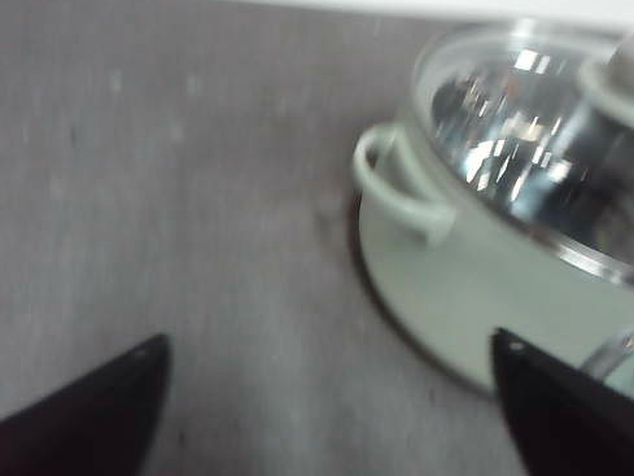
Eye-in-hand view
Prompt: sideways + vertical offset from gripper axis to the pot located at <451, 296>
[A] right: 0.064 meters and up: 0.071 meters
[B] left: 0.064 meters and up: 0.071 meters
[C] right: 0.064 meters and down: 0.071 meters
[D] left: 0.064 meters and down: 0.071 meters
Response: [C] right: 0.064 meters and down: 0.071 meters

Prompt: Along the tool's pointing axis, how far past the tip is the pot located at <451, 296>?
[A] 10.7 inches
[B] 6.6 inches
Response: [B] 6.6 inches

